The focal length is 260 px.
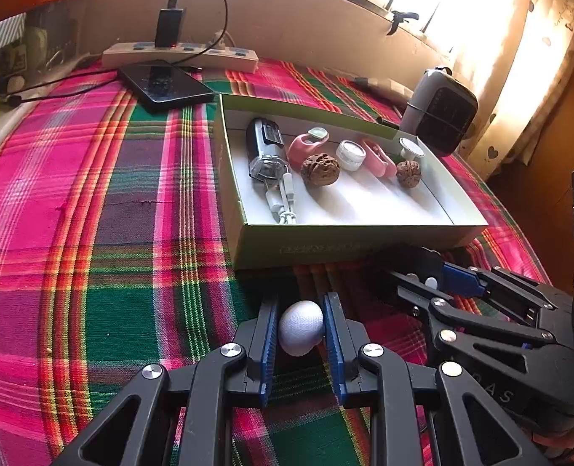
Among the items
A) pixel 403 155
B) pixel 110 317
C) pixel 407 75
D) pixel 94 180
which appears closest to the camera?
pixel 110 317

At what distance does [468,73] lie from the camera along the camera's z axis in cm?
43.6

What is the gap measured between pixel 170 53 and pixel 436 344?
436 mm

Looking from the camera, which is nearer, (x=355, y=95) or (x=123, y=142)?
(x=123, y=142)

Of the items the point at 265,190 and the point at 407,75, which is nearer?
the point at 265,190

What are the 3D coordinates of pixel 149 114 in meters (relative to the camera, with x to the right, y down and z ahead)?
(-0.131, -0.111, 0.203)

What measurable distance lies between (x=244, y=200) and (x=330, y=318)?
99 millimetres

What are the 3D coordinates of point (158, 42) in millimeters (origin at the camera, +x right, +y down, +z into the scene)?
(-202, -291, 282)

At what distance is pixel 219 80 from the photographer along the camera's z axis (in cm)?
29.3

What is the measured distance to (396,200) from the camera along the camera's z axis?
0.230 meters

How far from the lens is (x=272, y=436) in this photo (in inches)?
3.41

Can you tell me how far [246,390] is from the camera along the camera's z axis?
0.217ft

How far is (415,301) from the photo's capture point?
11.7 cm

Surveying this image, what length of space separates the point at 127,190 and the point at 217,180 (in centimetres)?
6.3

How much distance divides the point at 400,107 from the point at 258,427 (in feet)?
1.983

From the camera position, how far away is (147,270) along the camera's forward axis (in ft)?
0.387

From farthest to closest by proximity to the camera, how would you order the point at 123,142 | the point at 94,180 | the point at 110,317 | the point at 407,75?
1. the point at 407,75
2. the point at 123,142
3. the point at 94,180
4. the point at 110,317

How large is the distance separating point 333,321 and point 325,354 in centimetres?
3.6

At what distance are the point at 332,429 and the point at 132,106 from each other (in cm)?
30.1

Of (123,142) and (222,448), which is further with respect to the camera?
(123,142)

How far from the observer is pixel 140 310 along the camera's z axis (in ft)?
0.343

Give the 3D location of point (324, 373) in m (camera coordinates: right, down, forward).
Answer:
(0.018, 0.068, 0.113)

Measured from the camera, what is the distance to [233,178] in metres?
0.124
